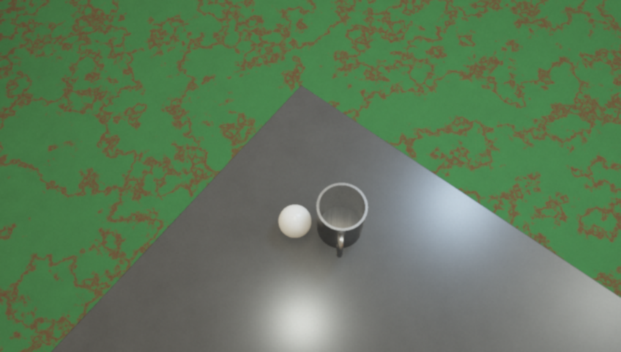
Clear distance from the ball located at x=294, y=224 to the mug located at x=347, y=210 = 0.010 metres
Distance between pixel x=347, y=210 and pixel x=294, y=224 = 0.113 metres
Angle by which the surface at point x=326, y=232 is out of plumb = 1 deg
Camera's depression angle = 65 deg
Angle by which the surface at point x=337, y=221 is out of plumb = 90 deg
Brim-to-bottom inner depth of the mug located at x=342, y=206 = 0.092 metres
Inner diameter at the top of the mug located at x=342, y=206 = 0.076 metres
